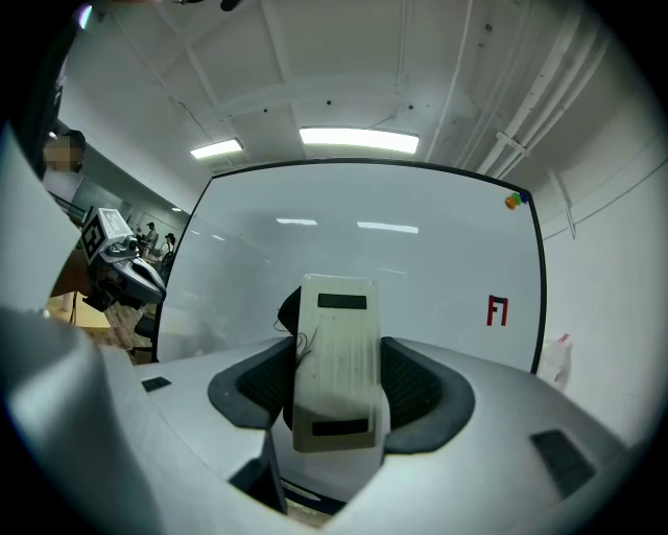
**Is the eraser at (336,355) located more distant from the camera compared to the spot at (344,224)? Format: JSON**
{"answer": false}

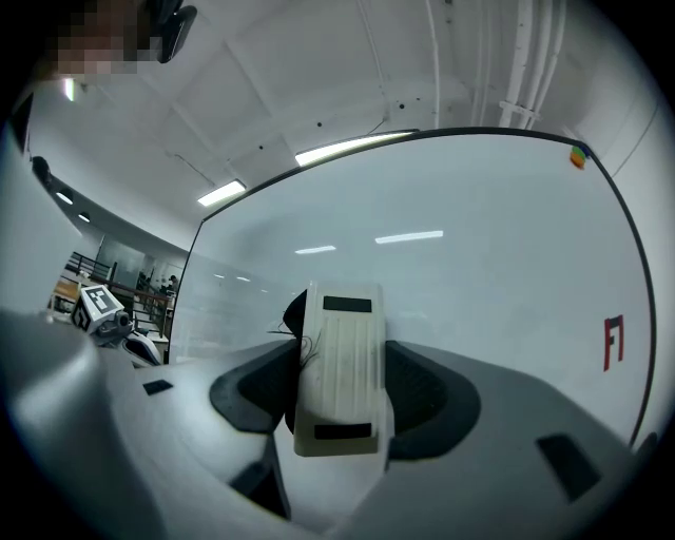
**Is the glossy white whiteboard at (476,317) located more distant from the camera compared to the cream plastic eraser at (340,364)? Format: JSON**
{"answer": true}

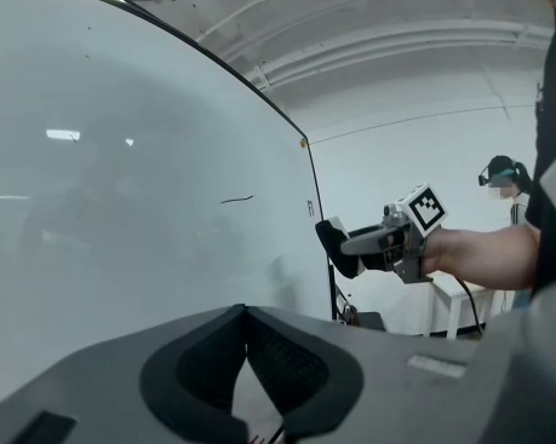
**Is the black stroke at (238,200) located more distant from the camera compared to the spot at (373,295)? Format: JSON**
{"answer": false}

